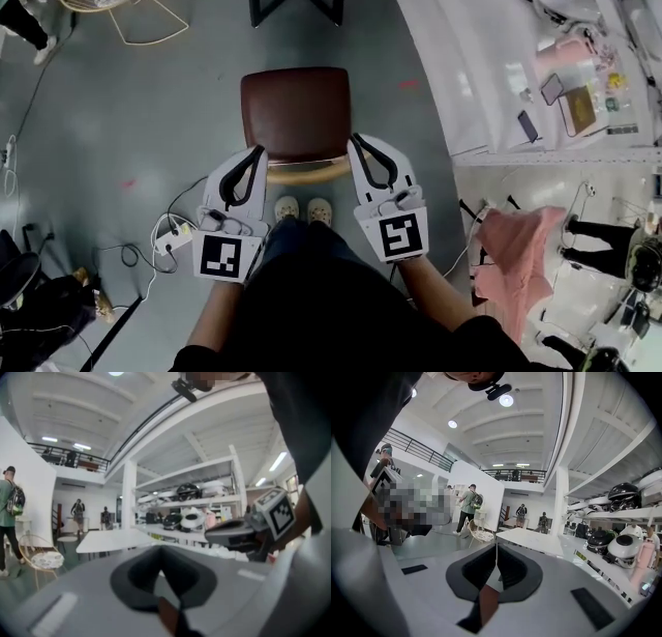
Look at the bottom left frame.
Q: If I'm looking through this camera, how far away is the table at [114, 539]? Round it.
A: Around 0.8 m.
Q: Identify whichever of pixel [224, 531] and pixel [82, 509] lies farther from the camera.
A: Pixel [82, 509].
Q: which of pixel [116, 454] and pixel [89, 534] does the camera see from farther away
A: Pixel [116, 454].
